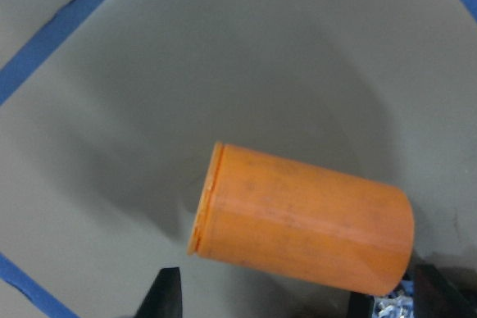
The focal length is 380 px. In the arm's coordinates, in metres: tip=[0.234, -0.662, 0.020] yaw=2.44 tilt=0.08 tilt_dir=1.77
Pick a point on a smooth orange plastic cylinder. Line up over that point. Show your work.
Smooth orange plastic cylinder: at (304, 219)
Going straight down, the gripper lands at: (294, 274)
Gap right in the image ≈ 0.001 m
Gap up in the image ≈ 0.031 m
Image right, in the arm's axes = (cos(yaw), sin(yaw)) = (cos(2.44), sin(2.44)) = (-0.764, 0.645)
Image up, in the arm's axes = (-sin(yaw), cos(yaw)) = (-0.645, -0.764)
Move = gap right × image right + gap up × image up = 0.001 × (-0.764, 0.645) + 0.031 × (-0.645, -0.764) = (-0.021, -0.023) m
Goal = tip + move = (0.234, -0.662) + (-0.021, -0.023) = (0.213, -0.685) m
Distance to move = √((-0.021)² + (-0.023)²) = 0.031 m
Lined up to begin with (within 0.02 m)? 0.031 ≥ 0.02, so no
